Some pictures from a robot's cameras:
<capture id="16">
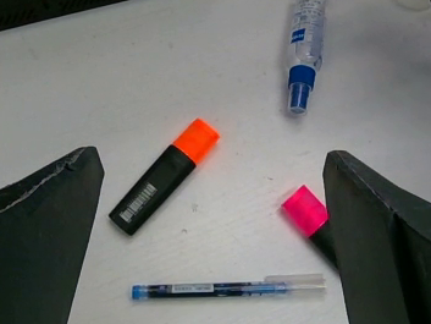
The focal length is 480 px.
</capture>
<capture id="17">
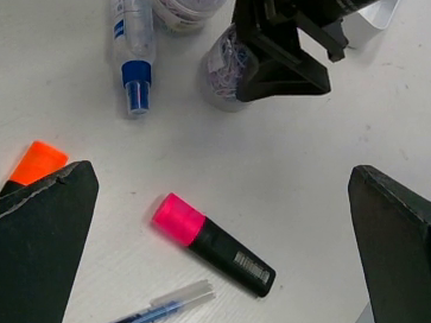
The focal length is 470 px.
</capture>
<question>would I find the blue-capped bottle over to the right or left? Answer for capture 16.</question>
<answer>right</answer>
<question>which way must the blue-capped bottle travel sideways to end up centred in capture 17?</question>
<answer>right</answer>
